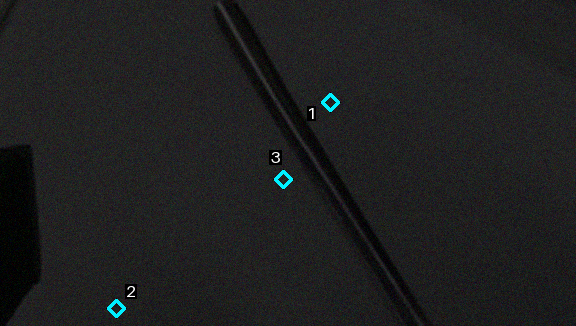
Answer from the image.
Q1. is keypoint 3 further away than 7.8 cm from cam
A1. Yep

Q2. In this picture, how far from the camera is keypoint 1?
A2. 17.8 cm

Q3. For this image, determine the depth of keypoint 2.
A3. 14.6 cm

